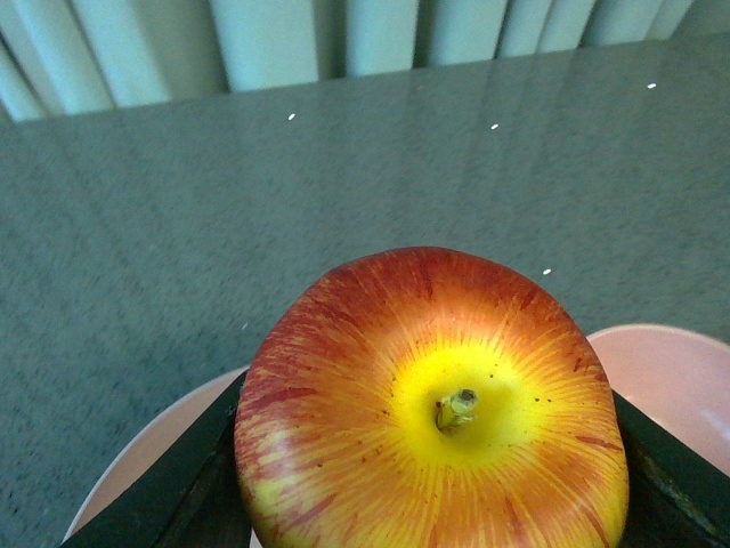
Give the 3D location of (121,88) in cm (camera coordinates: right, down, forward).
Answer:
(-22.8, -18.0, 42.2)

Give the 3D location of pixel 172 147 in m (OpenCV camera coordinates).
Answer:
(-0.167, -0.115, 0.394)

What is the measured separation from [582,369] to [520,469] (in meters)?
0.02

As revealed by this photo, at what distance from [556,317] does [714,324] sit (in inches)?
11.55

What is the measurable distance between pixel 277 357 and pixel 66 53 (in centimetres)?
44.3

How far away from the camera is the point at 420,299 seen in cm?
7.7

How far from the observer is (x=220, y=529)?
0.07 meters

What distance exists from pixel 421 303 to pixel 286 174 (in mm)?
323

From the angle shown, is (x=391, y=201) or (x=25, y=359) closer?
(x=25, y=359)

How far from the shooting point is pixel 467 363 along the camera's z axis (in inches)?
2.95

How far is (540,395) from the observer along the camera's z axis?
0.238 feet

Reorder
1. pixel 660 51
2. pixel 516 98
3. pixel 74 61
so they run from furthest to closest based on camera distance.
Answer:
pixel 660 51
pixel 516 98
pixel 74 61

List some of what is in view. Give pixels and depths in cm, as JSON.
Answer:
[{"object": "apple", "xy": [434, 412], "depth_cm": 7.3}, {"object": "plate", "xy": [673, 378], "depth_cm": 23.1}]

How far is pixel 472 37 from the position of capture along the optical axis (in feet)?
1.63

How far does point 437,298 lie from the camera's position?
7.8 cm

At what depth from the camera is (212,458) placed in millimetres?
69

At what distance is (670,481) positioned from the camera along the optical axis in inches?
2.62

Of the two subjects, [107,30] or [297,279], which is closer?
[297,279]
